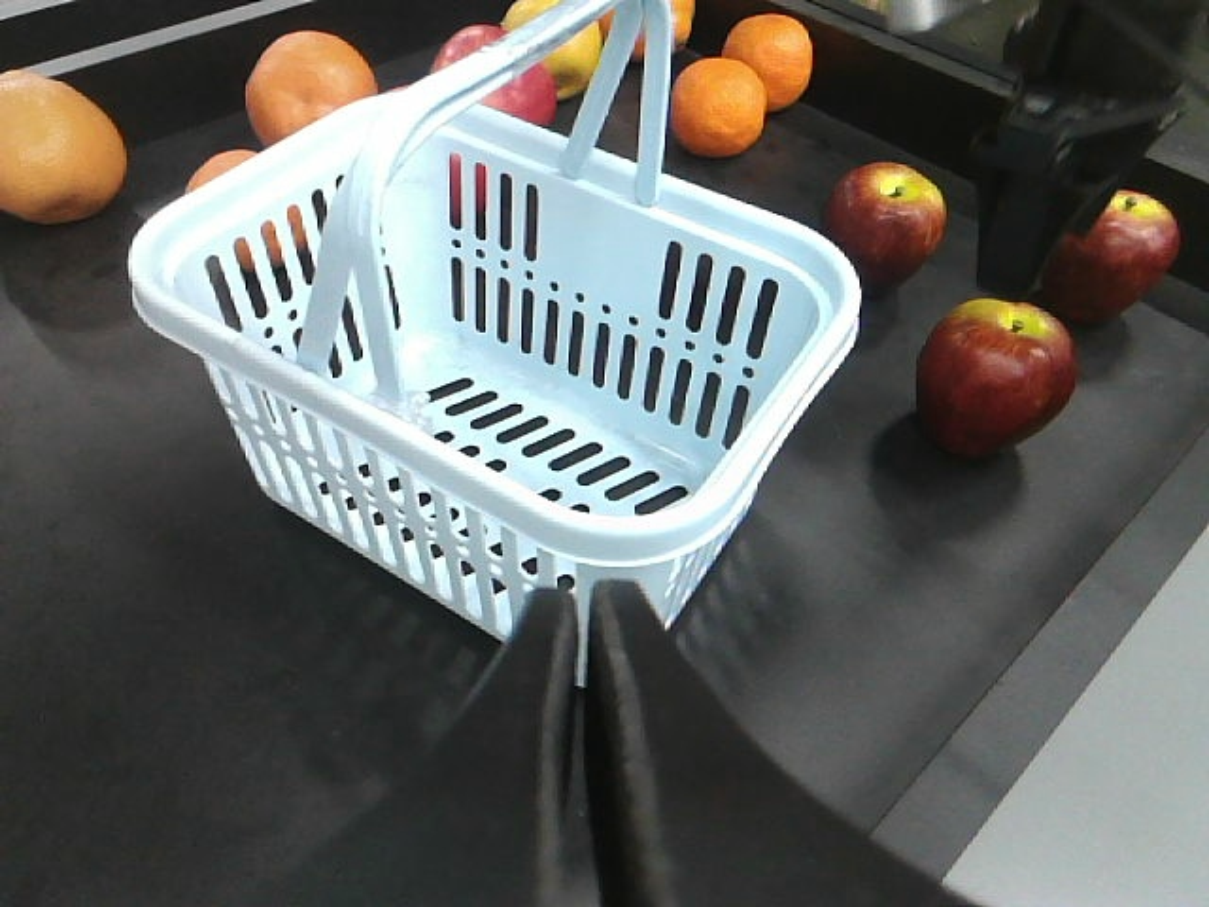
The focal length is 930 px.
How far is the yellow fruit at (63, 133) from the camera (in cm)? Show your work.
Real span ≈ 8.8 cm
Edges: (63, 84), (63, 222)
Apparent span = 222 − 84 = 138 px
Depth = focal length × real span ÷ apparent span = 930 × 8.8 ÷ 138 = 59.3 cm
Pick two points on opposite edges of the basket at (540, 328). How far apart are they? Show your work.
Real span ≈ 25.4 cm
Edges: (286, 506), (727, 197)
Apparent span = √((727 − 286)² + (506 − 197)²) = 538 px
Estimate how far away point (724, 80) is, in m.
0.692
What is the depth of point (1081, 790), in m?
0.377
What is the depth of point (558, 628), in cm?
10.1
